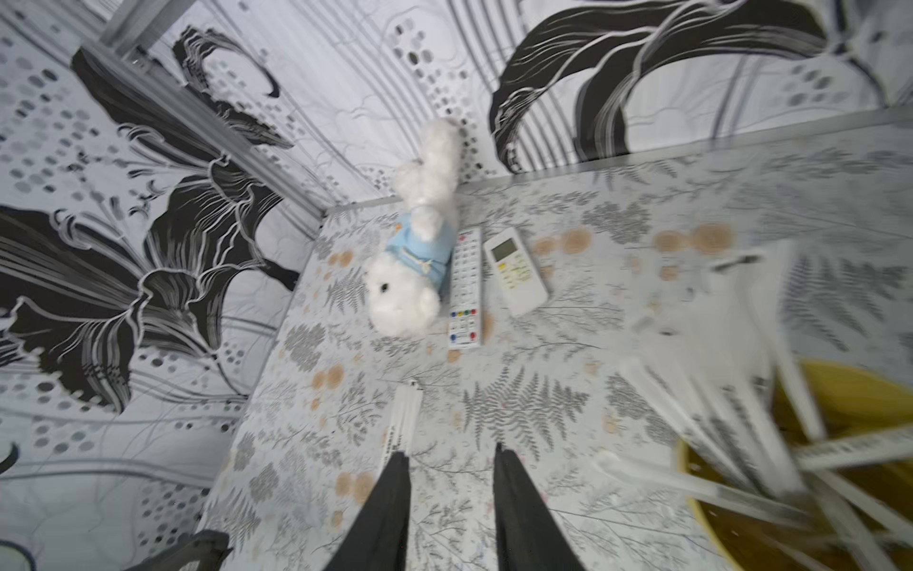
Judging by the picture, is the gripper right of the white plush toy or left of it?
A. right
B. left
A
Along the horizontal axis, is the gripper to the left of the long white remote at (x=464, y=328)?
A. No
B. Yes
B
